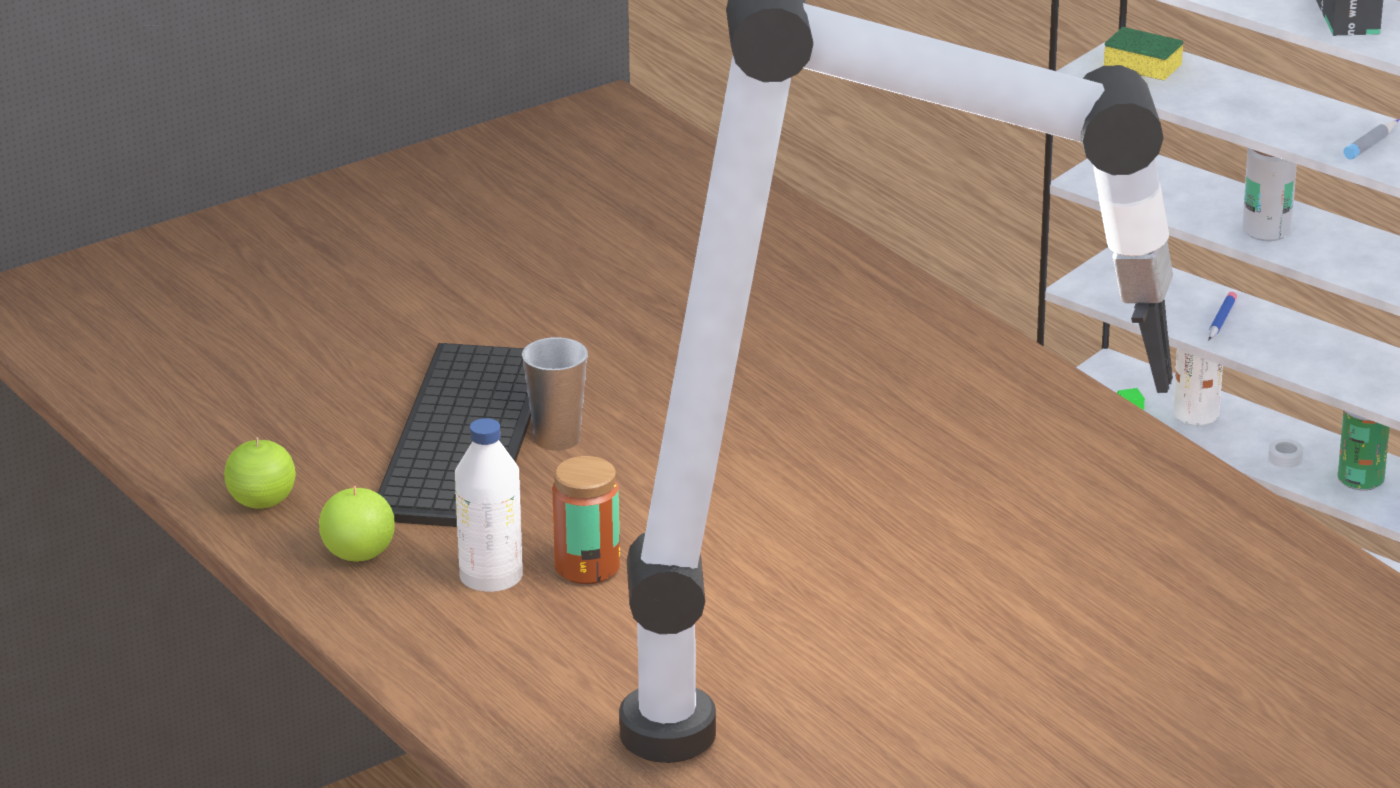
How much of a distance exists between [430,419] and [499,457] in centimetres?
34.0

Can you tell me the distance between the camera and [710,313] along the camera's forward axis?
11.275 ft

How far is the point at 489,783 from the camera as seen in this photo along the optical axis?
3.64 metres

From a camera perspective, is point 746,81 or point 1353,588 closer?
point 746,81

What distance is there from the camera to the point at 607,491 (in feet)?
12.74

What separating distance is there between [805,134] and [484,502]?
3026 mm

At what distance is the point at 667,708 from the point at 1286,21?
1.87 metres

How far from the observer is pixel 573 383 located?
4.11 metres

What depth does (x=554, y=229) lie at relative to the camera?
4.59 metres

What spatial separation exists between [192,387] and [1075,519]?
99.7cm

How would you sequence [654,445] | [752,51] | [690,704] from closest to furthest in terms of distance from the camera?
[752,51] < [690,704] < [654,445]

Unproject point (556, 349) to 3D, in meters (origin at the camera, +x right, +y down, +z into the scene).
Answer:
(-0.155, -0.048, 4.156)

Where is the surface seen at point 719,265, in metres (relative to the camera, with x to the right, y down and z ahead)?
(0.017, -0.114, 3.412)

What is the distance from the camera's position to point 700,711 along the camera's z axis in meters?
3.68

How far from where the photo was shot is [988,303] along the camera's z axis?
6281 millimetres

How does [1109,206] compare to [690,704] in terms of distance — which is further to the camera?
[690,704]

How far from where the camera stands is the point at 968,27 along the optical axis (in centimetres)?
718.7
